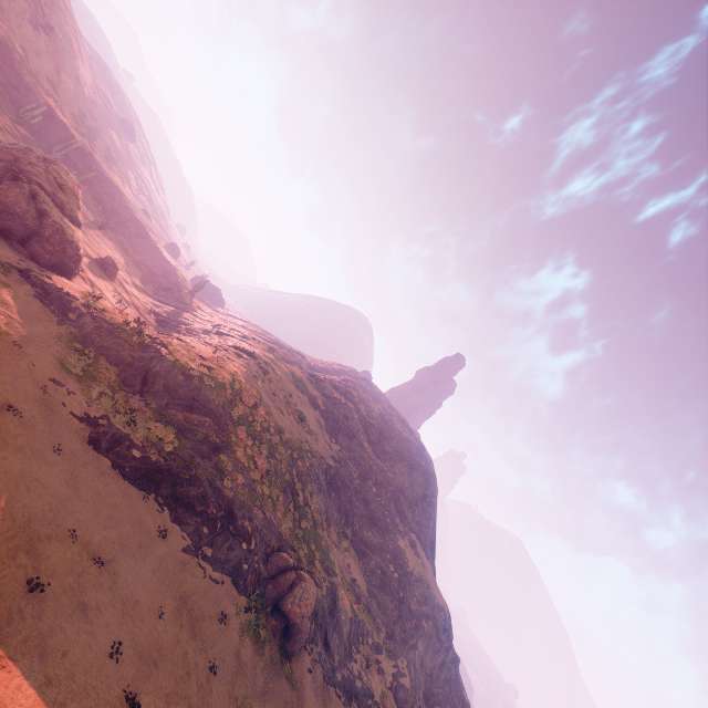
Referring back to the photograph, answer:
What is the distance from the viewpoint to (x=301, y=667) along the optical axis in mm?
22375

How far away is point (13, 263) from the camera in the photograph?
21.0 metres

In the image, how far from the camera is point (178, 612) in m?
16.2

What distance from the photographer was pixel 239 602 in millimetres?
20250

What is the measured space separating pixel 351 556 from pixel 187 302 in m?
46.8

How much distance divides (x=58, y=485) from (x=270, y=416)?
19.4m

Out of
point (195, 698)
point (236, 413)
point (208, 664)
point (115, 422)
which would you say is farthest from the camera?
point (236, 413)

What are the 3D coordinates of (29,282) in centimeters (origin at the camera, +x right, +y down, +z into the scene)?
(-1897, -417, 2069)

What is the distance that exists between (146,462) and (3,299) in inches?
431

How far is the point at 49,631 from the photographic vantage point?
10.5 metres

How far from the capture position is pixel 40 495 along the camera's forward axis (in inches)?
522

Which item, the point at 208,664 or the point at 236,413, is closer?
the point at 208,664

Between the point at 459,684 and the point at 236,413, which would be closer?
the point at 236,413

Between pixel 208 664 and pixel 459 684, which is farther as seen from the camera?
pixel 459 684

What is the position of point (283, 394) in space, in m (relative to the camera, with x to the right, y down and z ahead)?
(-8.09, 4.65, 40.78)

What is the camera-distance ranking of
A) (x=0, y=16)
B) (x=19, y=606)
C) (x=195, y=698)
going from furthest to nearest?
(x=0, y=16) → (x=195, y=698) → (x=19, y=606)

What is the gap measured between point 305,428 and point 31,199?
3022cm

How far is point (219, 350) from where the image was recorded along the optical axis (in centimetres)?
3512

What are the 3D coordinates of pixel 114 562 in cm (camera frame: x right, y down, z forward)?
(-987, 860, 1459)

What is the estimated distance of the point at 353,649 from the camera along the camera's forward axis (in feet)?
93.7

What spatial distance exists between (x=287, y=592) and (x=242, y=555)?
4.23 metres

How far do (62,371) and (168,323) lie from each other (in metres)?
30.0

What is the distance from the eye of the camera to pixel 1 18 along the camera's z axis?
1929 inches
